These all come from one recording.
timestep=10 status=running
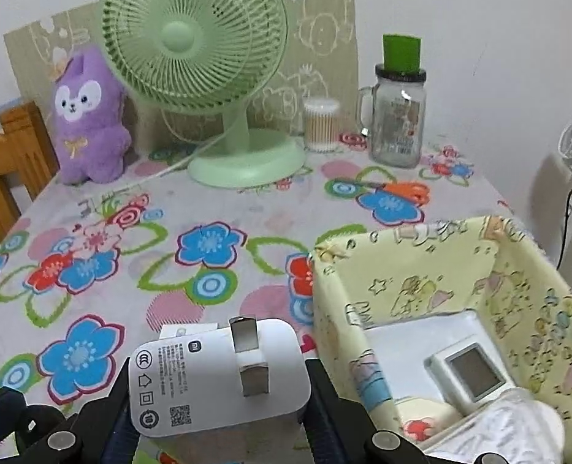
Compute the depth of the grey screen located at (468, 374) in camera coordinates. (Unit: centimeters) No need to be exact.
22 cm

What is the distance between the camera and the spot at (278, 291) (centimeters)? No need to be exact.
33 cm

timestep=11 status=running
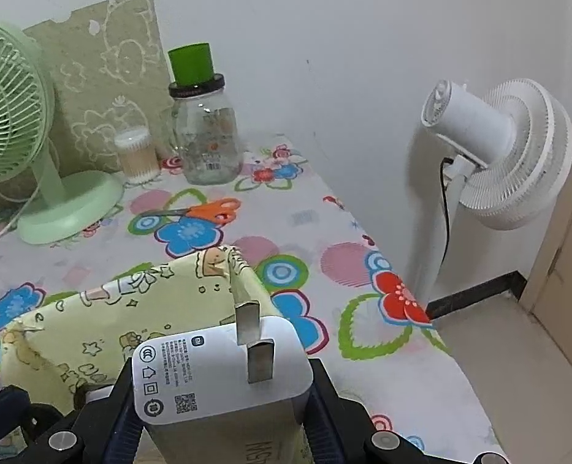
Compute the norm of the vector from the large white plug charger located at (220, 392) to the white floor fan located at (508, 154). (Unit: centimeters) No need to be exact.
64 cm

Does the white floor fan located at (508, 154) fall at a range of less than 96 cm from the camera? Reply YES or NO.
YES

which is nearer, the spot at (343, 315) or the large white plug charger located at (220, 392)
The large white plug charger located at (220, 392)

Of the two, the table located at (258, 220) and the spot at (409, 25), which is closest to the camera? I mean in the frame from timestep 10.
The table located at (258, 220)

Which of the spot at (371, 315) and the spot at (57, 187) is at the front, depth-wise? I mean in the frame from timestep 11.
The spot at (371, 315)

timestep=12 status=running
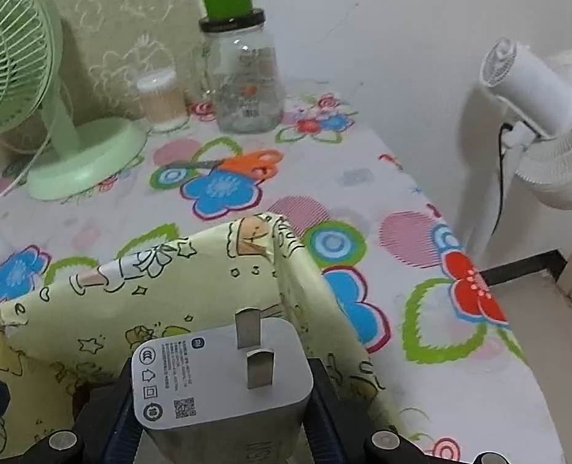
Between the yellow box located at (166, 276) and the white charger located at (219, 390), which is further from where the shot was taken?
The yellow box

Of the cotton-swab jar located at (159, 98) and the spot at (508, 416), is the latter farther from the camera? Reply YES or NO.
NO

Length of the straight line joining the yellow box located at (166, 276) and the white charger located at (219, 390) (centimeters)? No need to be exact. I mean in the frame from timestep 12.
8 cm

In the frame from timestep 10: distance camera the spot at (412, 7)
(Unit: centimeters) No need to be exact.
52 cm

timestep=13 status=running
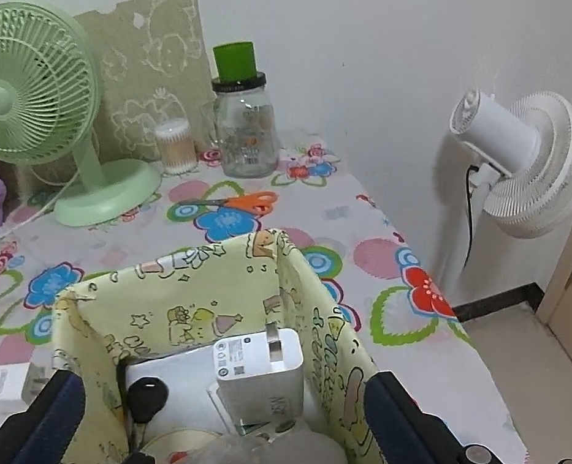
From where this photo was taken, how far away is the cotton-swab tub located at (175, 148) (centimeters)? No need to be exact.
53 cm

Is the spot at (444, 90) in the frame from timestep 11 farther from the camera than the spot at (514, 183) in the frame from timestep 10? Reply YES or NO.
NO

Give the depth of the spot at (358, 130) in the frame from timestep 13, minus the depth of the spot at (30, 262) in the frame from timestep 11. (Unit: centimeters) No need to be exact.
29 cm

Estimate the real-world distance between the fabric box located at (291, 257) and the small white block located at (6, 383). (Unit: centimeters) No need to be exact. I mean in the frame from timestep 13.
25 cm

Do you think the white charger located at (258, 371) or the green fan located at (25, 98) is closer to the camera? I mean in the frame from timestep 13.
The white charger

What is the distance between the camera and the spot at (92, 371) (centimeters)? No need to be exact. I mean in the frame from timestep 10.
26 cm

